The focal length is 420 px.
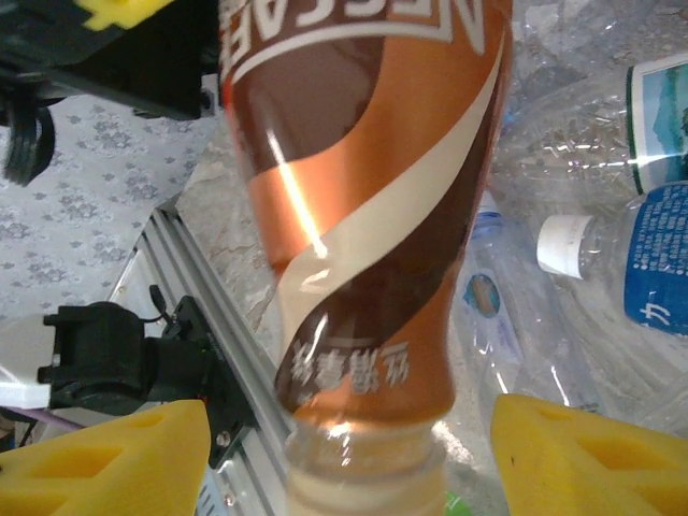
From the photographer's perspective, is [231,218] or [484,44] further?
[231,218]

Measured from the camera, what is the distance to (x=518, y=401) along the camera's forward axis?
85mm

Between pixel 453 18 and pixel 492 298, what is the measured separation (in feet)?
0.711

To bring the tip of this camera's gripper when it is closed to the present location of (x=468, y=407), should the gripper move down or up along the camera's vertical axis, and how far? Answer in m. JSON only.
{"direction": "down", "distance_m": 0.056}

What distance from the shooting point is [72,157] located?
1.803 feet

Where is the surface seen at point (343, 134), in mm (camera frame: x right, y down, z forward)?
(0, -21, 70)

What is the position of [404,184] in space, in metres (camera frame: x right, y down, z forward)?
(0.010, -0.013, 0.072)

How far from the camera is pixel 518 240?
0.261 metres

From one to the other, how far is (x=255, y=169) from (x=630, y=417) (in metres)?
0.220

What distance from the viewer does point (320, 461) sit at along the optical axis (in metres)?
0.081

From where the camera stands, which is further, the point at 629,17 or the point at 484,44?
the point at 629,17

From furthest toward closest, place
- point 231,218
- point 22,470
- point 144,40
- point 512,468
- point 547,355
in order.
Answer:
point 231,218 → point 547,355 → point 144,40 → point 512,468 → point 22,470

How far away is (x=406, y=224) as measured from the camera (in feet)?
0.242

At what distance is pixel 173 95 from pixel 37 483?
105mm

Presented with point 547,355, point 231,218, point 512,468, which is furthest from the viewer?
point 231,218

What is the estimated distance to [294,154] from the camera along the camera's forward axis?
7.4 centimetres

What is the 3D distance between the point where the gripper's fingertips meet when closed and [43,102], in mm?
141

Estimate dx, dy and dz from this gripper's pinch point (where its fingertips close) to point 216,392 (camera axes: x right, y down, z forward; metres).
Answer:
(-0.127, 0.096, 0.316)

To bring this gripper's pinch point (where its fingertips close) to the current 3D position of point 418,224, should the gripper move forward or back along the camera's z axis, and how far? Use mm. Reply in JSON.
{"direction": "back", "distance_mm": 19}

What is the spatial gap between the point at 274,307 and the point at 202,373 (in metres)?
0.103

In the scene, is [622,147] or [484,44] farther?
[622,147]

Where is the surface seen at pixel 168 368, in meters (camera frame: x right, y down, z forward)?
(-0.167, 0.103, 0.393)

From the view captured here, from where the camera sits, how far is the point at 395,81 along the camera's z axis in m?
0.068

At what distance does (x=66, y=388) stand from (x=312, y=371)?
0.337 metres

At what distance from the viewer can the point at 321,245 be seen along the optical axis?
75mm

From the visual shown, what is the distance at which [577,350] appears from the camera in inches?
8.85

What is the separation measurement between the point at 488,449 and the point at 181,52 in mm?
248
